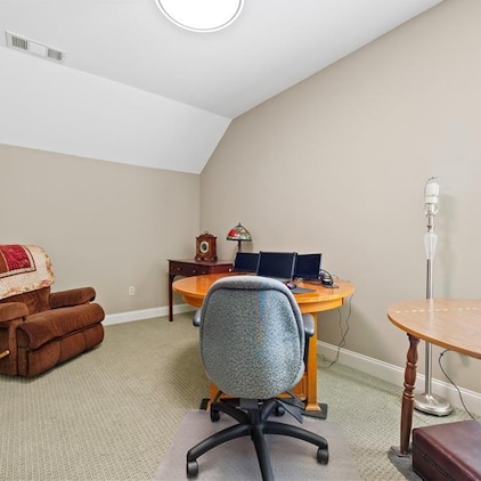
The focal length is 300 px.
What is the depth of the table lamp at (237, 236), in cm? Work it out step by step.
Endpoints: (234, 226), (250, 242)
Actual size ≈ 25.8 cm
Apparent size = sqrt((250 - 234)^2 + (242 - 226)^2) = 23 px
Depth = focal length * actual size / apparent size = 300 * 25.8 / 23 = 336.5 cm
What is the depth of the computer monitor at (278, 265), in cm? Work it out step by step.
Endpoints: (257, 267), (294, 267)
Actual size ≈ 30.3 cm
Apparent size = 294 - 257 = 37 px
Depth = focal length * actual size / apparent size = 300 * 30.3 / 37 = 245.7 cm
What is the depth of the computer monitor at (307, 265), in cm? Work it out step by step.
Endpoints: (294, 266), (320, 266)
Actual size ≈ 21.6 cm
Apparent size = 320 - 294 = 26 px
Depth = focal length * actual size / apparent size = 300 * 21.6 / 26 = 249.2 cm
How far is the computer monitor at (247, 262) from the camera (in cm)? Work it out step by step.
Endpoints: (233, 262), (258, 262)
Actual size ≈ 24.5 cm
Apparent size = 258 - 233 = 25 px
Depth = focal length * actual size / apparent size = 300 * 24.5 / 25 = 294.0 cm
